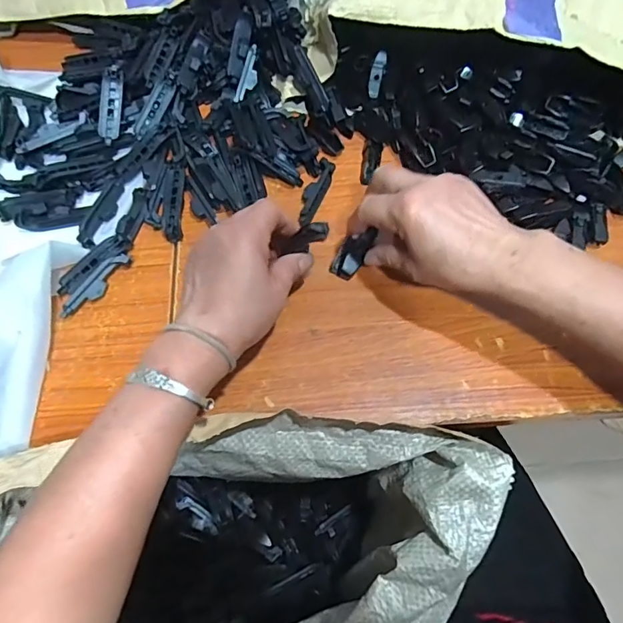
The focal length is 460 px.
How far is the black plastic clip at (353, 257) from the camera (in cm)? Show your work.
Endpoints: (369, 227), (342, 279)
True span ~ 5.3 cm
Span in pixels = sqrt((369 - 342)**2 + (279 - 227)**2) = 59 px
Distance from the camera = focal length * true span / span in pixels = 460 * 5.3 / 59 = 41.3 cm
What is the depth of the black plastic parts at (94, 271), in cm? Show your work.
Endpoints: (62, 308), (132, 244)
True span ~ 8.5 cm
Span in pixels = sqrt((132 - 62)**2 + (308 - 244)**2) = 95 px
Distance from the camera = focal length * true span / span in pixels = 460 * 8.5 / 95 = 41.2 cm
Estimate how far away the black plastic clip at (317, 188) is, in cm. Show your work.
Endpoints: (331, 162), (300, 225)
True span ~ 6.9 cm
Span in pixels = sqrt((331 - 300)**2 + (225 - 162)**2) = 70 px
Distance from the camera = focal length * true span / span in pixels = 460 * 6.9 / 70 = 45.3 cm
